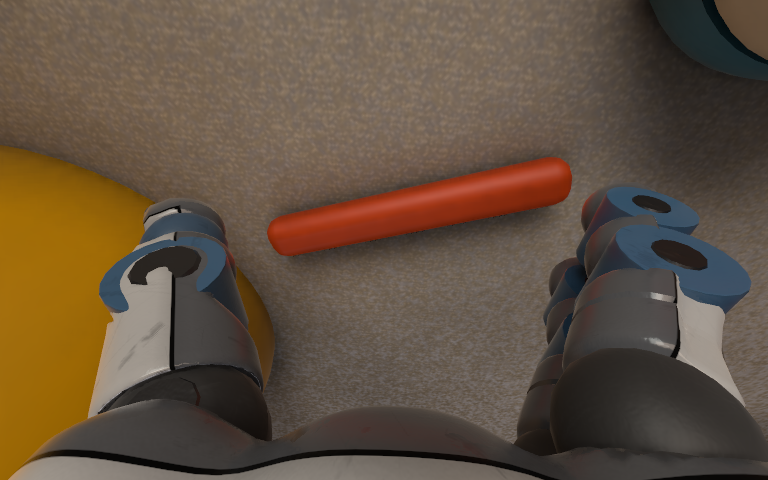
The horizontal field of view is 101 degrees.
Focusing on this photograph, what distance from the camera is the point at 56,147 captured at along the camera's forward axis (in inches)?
6.03

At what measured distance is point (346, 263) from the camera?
191 millimetres

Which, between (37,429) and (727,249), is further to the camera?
(727,249)

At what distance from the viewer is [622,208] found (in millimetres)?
83

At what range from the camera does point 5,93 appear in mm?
139

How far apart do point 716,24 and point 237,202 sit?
203 millimetres

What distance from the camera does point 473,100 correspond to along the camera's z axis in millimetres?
135

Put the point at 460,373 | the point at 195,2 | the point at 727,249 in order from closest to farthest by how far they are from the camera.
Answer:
the point at 195,2 < the point at 727,249 < the point at 460,373

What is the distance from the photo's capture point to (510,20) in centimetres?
11.8

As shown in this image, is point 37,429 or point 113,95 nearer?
point 37,429

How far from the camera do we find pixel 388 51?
125mm

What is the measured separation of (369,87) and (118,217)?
132 mm

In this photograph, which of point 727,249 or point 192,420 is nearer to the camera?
point 192,420

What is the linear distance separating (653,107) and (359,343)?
21.5cm

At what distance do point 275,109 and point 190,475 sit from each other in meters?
0.136

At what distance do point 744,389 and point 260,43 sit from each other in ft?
1.374

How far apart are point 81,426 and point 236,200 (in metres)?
0.142

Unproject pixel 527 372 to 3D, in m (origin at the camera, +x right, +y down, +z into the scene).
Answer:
(0.115, 0.106, 0.253)

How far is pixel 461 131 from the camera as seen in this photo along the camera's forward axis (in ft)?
0.468

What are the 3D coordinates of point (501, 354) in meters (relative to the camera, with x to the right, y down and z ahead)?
(0.089, 0.087, 0.240)

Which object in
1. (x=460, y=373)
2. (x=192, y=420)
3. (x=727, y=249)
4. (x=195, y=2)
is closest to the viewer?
(x=192, y=420)

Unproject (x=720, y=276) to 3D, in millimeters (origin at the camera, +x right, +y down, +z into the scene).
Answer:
(65, 7, 61)

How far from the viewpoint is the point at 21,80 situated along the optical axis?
136mm
